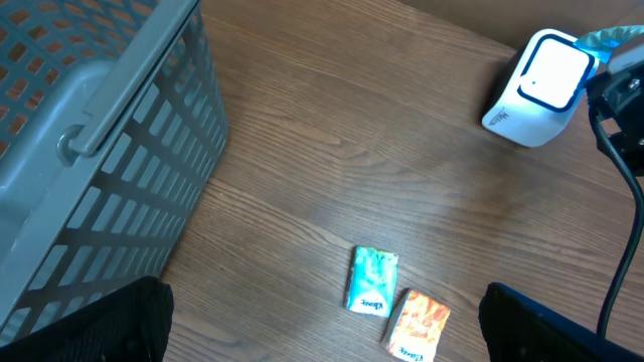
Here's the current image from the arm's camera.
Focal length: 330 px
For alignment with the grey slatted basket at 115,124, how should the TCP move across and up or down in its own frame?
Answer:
left: 10.3 cm / up: 2.7 cm
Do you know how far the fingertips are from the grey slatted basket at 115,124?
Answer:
about 13.8 cm
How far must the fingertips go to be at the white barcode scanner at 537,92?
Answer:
about 44.2 cm
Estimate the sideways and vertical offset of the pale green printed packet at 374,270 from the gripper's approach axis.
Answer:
right: 6.1 cm / down: 19.3 cm
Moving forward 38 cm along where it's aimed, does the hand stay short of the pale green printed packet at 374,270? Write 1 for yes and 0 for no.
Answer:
0
